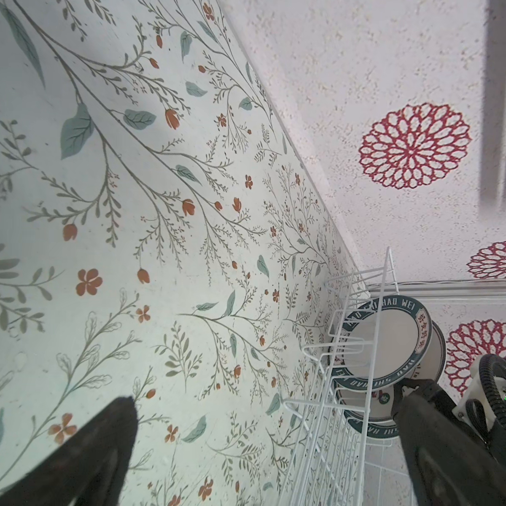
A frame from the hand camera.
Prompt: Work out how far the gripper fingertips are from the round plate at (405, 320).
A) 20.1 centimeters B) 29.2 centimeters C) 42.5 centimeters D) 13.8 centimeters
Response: C)

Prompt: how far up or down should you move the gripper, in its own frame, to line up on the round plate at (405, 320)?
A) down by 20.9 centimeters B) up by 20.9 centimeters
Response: A)

